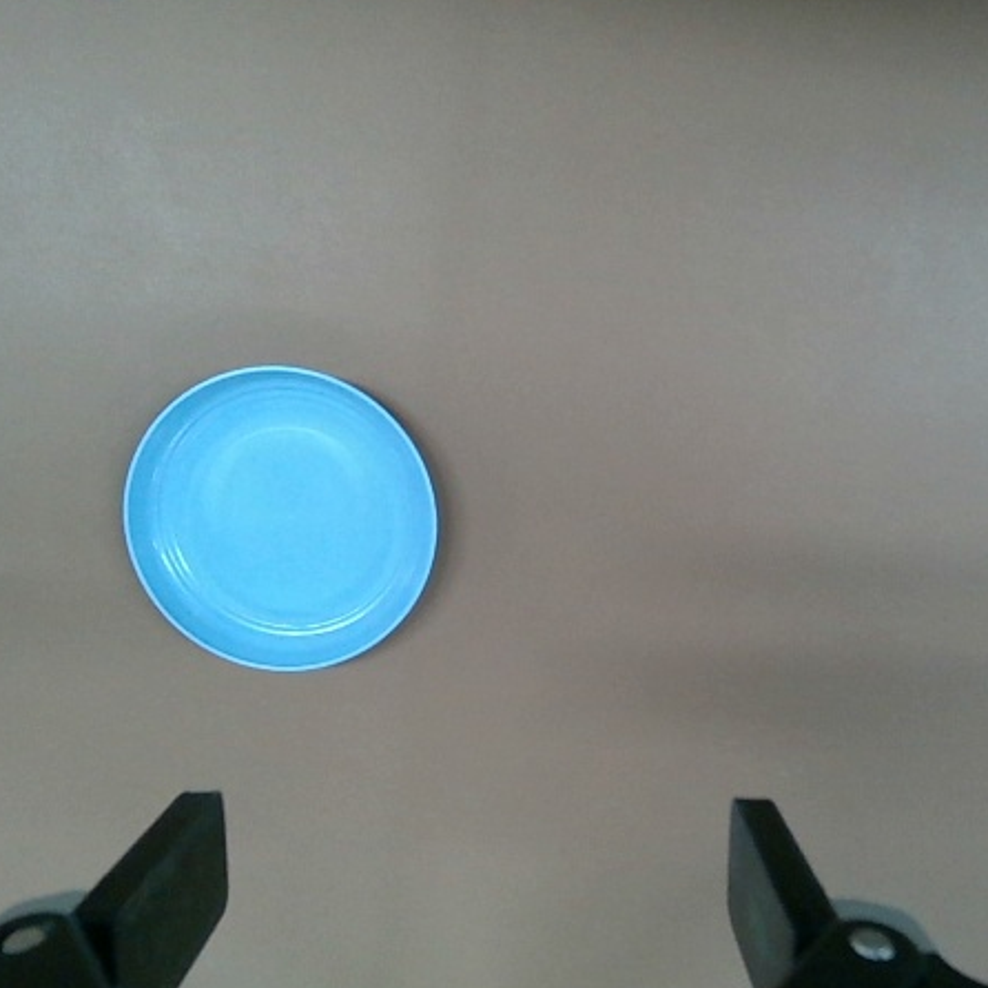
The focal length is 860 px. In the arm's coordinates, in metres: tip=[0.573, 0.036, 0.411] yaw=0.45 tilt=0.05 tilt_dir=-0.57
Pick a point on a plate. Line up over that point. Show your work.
Plate: at (282, 519)
Going straight down, the gripper lands at: (503, 494)
Offset right in the picture ≈ -0.147 m
Offset up in the picture ≈ -0.014 m
Picture right, in the arm's axes = (cos(yaw), sin(yaw)) = (cos(0.45), sin(0.45)) = (0.900, 0.435)
Picture up, in the arm's axes = (-sin(yaw), cos(yaw)) = (-0.435, 0.900)
Move = offset right · picture right + offset up · picture up = -0.147 · (0.900, 0.435) + (-0.014) · (-0.435, 0.900) = (-0.126, -0.077) m
Target = tip + move = (0.573, 0.036) + (-0.126, -0.077) = (0.447, -0.041) m
Distance to move = √((-0.126)² + (-0.077)²) = 0.148 m
Already lined up (within 0.02 m)? 0.148 ≥ 0.02, so no
